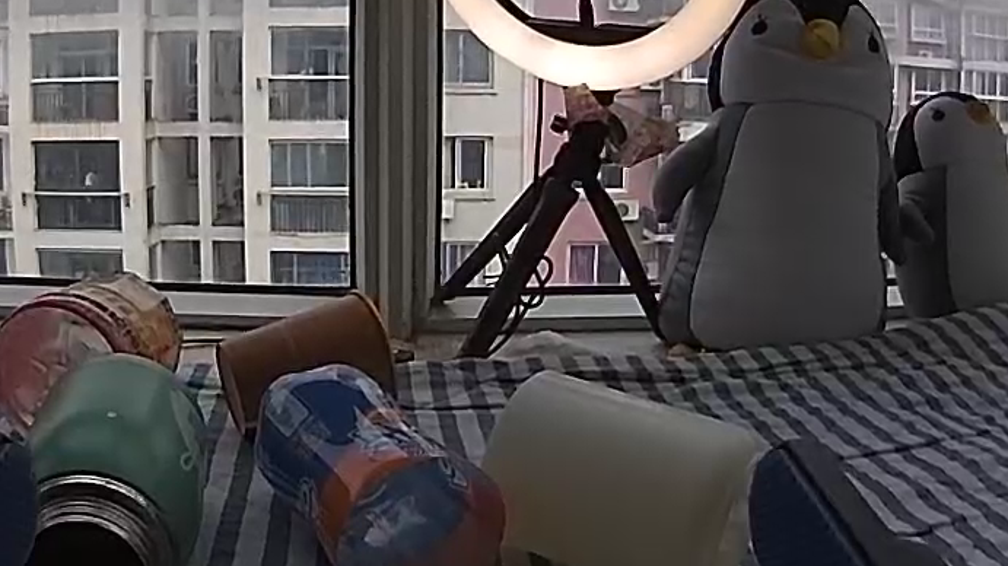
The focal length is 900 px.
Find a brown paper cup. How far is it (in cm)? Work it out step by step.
Pixel: (340, 330)
Edges: (222, 385), (389, 337)
Span in pixels = sqrt((389 - 222)^2 + (385 - 337)^2) = 174 px
True span: about 9.2 cm
Distance from the camera = focal length * true span / span in pixels = 900 * 9.2 / 174 = 47.6 cm
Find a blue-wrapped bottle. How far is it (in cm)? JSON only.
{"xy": [404, 521], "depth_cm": 29.8}
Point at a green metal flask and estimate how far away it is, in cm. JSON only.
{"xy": [113, 441], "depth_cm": 30.6}
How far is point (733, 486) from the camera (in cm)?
28.8
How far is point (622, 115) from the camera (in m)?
0.622
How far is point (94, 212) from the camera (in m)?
0.765
